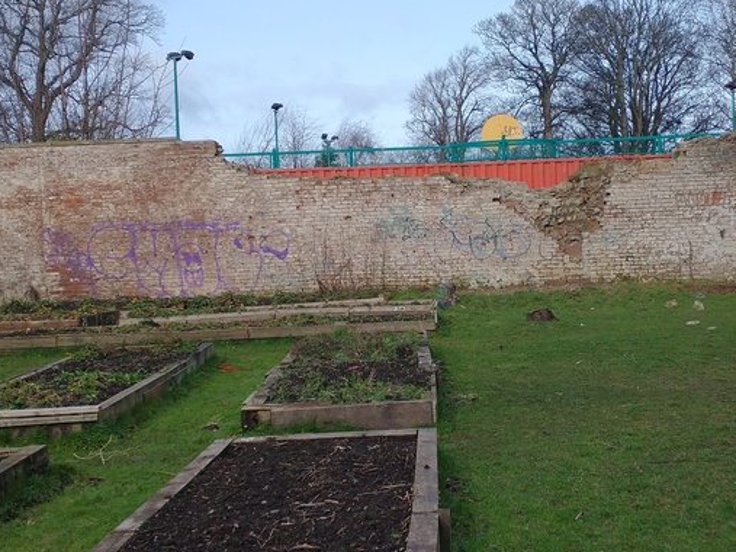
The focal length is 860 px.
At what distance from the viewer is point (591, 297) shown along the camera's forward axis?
14372 millimetres

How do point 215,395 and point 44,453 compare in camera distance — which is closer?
point 44,453

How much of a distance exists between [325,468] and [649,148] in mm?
18385

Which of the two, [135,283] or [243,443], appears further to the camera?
[135,283]

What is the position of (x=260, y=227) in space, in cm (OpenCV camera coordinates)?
(-199, -91, 1631)

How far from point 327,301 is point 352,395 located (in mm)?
8059

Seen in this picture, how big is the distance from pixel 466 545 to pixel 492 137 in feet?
67.4

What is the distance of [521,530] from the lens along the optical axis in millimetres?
4141

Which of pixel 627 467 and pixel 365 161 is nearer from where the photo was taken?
pixel 627 467

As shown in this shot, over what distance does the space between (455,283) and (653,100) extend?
1013 inches

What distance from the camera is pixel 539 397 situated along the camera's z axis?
708 cm

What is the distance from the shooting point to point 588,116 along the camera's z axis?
39.0 meters

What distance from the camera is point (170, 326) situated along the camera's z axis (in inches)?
497

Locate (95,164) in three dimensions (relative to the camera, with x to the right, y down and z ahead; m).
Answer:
(-5.04, -2.06, 16.42)

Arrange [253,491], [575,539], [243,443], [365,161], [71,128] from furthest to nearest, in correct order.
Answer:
1. [71,128]
2. [365,161]
3. [243,443]
4. [253,491]
5. [575,539]

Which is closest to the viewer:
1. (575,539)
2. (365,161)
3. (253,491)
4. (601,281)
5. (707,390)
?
(575,539)

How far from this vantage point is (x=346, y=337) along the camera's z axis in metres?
10.1

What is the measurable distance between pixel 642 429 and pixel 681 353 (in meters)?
3.09

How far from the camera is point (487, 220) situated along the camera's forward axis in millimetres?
15929

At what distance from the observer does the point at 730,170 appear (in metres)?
15.0

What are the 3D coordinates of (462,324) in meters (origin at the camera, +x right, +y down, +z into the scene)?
(1.34, 0.69, 12.02)

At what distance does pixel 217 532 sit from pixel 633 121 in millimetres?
36859

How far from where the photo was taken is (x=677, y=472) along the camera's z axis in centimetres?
481
